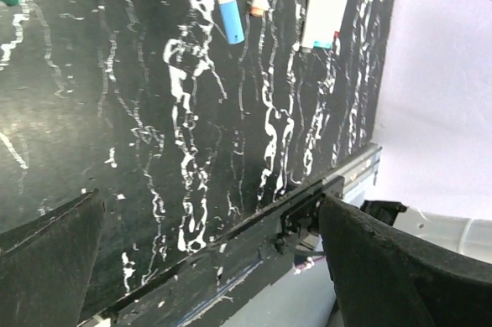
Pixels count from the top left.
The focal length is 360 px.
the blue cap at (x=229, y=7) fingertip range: 23 centimetres
